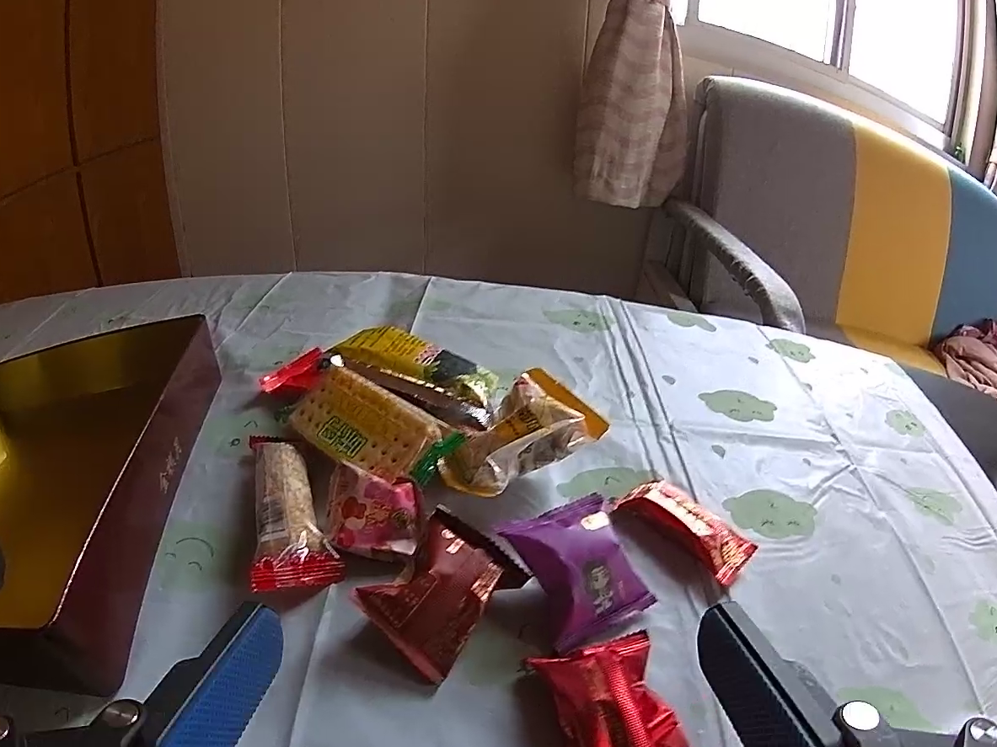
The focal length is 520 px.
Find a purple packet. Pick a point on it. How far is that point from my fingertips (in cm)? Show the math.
Where the fingertips would meet: pixel (492, 592), depth ≈ 12.9 cm
Purple packet: pixel (567, 546), depth ≈ 20.9 cm
Ahead = object depth − fingertip depth = 20.9 − 12.9 = 8.0 cm
Right of the fingertips ≈ 3.1 cm
Down from the fingertips ≈ 0.3 cm
Straight-line distance = √(ahead² + right² + down²) = √(8.0² + 3.1² + 0.3²) = 8.6 cm
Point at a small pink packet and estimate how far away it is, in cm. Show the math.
Position in the image: (375, 519)
Opposite edges: (364, 555), (383, 479)
Span in the image = √((383 − 364)² + (555 − 479)²) = 78 px
Real span ≈ 3.6 cm
Distance = focal length × real span / span in the image = 520 × 3.6 / 78 = 24.0 cm
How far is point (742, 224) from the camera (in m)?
0.933
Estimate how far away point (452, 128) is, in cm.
110.8
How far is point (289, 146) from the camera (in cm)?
113.2
